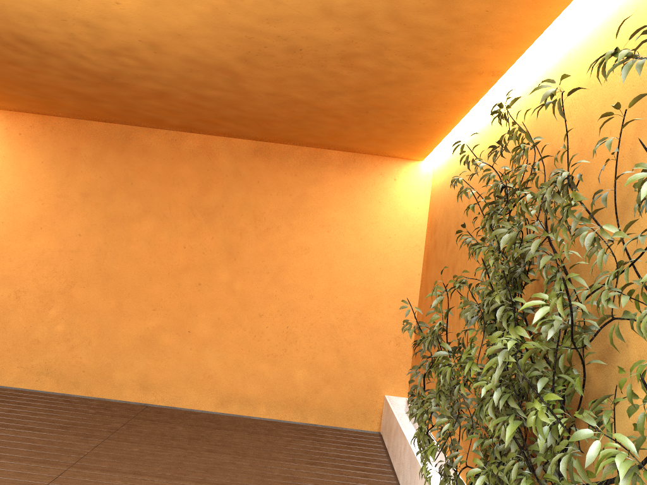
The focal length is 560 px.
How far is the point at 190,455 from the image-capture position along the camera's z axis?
15.2ft

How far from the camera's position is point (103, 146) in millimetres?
6211

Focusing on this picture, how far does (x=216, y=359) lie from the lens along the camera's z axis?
610 centimetres

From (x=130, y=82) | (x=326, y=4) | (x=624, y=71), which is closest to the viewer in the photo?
(x=624, y=71)

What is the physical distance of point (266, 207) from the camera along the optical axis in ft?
20.3

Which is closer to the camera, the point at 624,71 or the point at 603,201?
the point at 624,71

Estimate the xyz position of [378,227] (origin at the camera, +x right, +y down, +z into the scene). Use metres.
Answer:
(0.61, -0.17, 6.18)

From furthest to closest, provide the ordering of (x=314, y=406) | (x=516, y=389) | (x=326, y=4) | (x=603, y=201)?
(x=314, y=406) > (x=326, y=4) > (x=516, y=389) > (x=603, y=201)

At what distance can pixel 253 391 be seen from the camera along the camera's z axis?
240 inches

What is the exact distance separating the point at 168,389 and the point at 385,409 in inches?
92.5

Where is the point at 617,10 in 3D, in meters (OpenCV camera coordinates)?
(1.23, -0.97, 2.34)

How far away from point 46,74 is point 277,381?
12.2ft

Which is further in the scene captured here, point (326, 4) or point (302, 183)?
point (302, 183)

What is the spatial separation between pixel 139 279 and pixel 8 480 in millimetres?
2672

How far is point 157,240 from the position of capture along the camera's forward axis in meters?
6.16

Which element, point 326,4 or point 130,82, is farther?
point 130,82

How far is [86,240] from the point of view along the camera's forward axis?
242 inches

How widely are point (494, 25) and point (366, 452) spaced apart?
3955 mm

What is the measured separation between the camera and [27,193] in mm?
6182

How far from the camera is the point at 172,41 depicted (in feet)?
11.8

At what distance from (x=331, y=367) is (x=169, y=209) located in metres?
2.49

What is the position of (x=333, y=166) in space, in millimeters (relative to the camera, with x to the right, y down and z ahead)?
(116, -844, 6212)

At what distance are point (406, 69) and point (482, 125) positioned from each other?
105cm
